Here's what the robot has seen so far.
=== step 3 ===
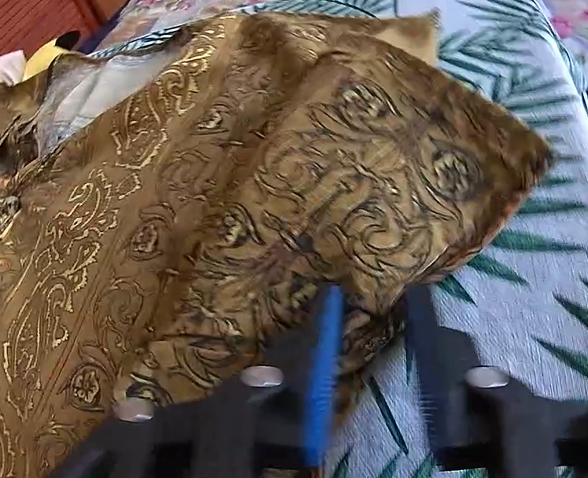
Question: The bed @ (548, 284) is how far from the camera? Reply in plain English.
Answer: The camera is 12 centimeters from the bed @ (548, 284).

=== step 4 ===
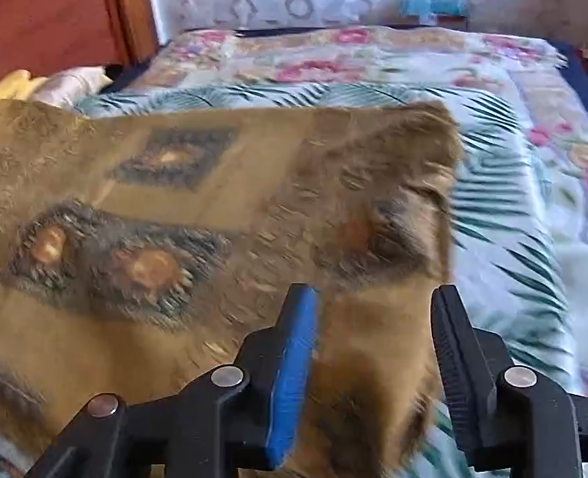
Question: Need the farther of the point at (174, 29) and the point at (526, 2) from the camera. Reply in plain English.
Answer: I think the point at (174, 29).

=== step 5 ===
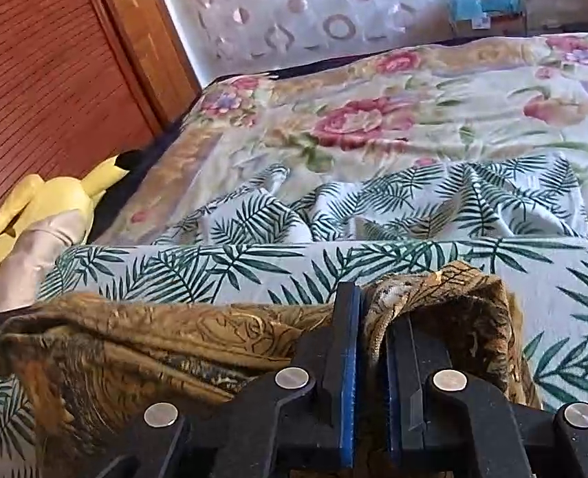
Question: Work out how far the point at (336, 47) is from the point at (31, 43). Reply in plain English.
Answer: Straight line: 146 centimeters.

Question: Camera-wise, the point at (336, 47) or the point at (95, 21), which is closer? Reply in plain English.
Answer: The point at (95, 21) is closer.

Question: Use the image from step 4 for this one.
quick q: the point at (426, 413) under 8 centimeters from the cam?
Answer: no

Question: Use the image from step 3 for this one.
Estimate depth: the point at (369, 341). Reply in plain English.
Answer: Depth: 12 centimeters.

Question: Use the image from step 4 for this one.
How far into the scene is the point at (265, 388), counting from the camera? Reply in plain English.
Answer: 8 centimeters from the camera.

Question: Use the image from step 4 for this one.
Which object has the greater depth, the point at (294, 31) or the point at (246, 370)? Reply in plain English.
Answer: It's the point at (294, 31).

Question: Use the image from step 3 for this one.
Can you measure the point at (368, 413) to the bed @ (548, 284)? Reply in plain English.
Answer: It comes to 7 centimeters.

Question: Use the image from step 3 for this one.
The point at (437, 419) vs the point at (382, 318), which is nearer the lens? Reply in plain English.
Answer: The point at (437, 419) sits closer.

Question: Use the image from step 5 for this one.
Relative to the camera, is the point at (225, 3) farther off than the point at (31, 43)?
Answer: yes

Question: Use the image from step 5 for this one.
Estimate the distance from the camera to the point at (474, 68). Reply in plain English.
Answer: Estimated at 99 centimeters.

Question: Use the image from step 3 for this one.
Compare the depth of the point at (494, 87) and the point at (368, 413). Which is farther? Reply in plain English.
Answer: The point at (494, 87) lies farther out.

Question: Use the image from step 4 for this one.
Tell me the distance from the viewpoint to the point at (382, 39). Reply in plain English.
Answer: The depth is 129 centimeters.

